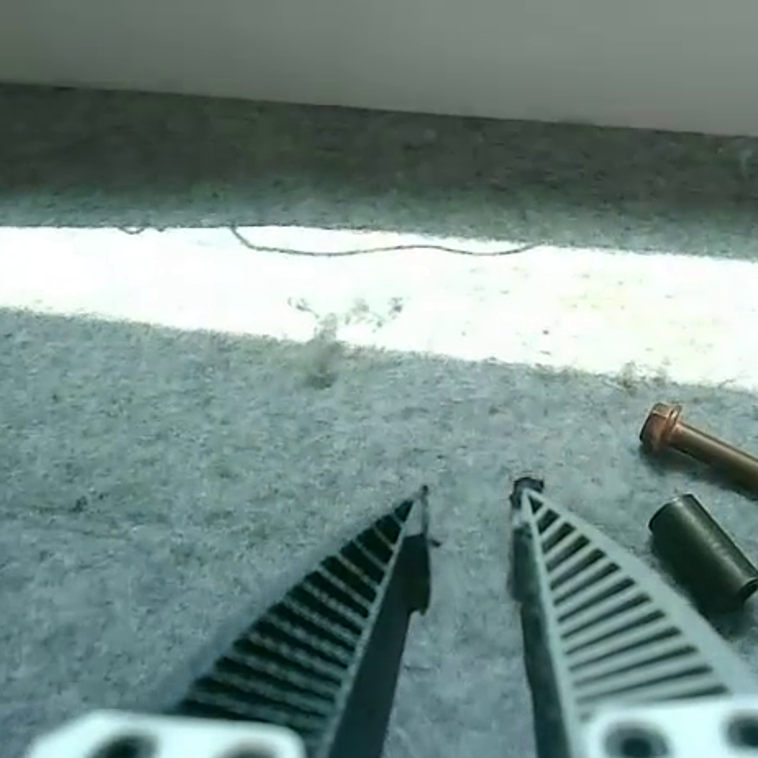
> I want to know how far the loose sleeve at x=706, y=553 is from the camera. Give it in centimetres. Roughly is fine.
about 23 cm
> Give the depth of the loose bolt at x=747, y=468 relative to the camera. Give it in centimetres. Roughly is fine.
about 26 cm
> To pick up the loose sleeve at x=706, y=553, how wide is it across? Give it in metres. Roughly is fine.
about 0.02 m
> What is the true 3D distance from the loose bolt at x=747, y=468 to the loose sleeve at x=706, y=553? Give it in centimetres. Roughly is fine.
about 5 cm
